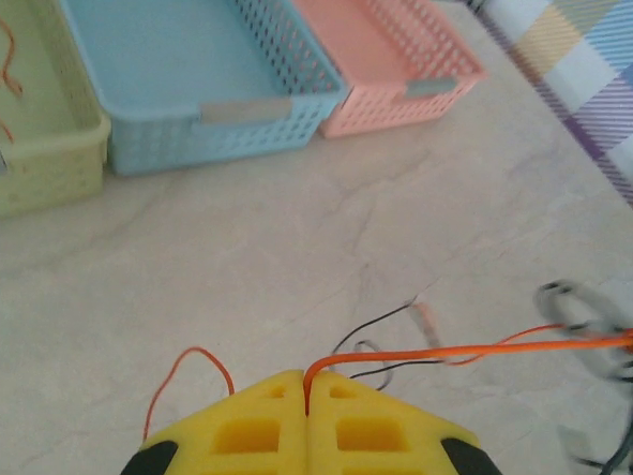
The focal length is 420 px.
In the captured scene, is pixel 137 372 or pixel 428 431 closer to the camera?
pixel 428 431

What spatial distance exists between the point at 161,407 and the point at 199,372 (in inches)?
1.32

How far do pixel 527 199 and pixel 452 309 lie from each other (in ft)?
0.74

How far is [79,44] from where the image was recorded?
289 millimetres

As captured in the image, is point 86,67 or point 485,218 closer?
point 86,67

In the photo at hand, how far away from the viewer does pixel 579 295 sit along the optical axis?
1.591 ft

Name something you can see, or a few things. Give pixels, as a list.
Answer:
- orange cable (470, 351)

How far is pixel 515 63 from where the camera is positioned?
79.9 centimetres

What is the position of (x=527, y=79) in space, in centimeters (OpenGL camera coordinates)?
(35.5, 26.5, -71.1)

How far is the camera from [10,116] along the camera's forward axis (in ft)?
1.09

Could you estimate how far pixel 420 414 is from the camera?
0.233 ft

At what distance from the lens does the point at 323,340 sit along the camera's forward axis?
0.34 meters

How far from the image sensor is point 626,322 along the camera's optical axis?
1.614 feet

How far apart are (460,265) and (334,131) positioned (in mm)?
192

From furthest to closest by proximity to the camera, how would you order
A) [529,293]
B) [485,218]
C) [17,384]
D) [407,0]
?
[407,0], [485,218], [529,293], [17,384]

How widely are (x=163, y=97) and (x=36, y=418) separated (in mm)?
291

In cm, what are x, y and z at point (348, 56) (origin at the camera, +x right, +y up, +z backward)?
(4.2, 23.6, -54.8)

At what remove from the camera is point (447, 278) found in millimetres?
425
